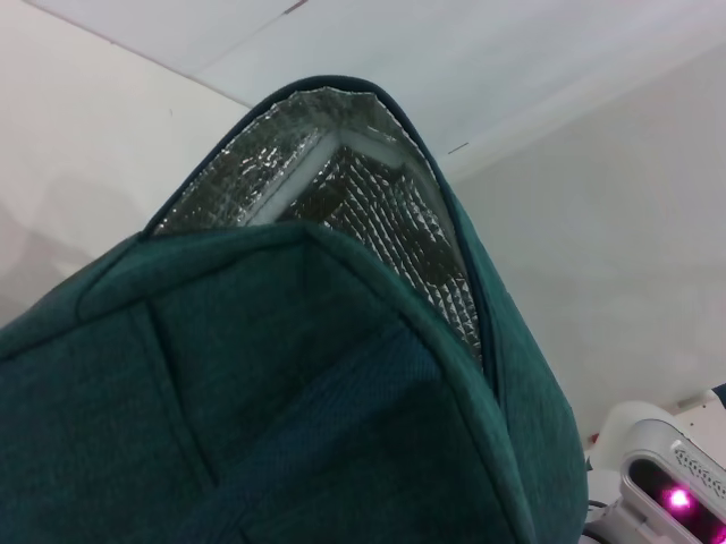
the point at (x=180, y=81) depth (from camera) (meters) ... 0.589
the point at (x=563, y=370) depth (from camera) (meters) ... 1.533
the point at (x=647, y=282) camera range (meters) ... 1.447
